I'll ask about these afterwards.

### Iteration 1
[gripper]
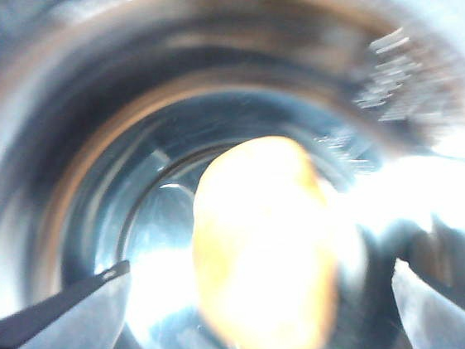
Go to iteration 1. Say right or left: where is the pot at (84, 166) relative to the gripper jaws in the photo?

Left


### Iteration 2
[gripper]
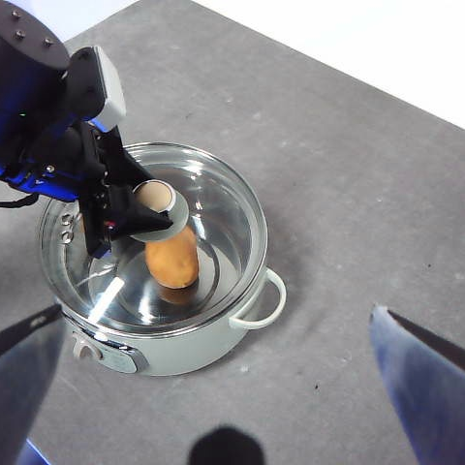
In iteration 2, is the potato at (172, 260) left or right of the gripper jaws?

Left

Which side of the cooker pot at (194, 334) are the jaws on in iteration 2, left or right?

Right

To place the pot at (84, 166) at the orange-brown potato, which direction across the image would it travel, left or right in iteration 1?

Right

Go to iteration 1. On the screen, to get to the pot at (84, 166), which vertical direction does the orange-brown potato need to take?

Up

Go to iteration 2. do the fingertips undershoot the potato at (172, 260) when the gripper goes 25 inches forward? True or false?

False

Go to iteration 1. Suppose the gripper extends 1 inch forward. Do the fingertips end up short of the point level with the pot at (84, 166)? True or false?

True

